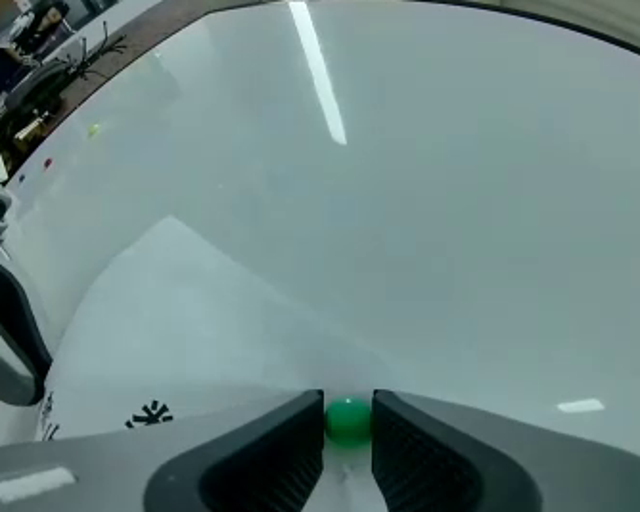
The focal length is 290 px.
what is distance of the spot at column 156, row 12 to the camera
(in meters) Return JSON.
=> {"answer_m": 3.274}
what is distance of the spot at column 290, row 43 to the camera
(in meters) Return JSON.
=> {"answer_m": 0.303}
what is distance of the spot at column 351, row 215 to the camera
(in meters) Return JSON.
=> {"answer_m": 0.148}
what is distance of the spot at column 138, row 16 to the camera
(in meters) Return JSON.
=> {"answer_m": 3.644}
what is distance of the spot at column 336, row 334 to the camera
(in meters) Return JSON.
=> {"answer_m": 0.119}
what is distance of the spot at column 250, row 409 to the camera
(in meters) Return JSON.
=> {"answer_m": 0.095}
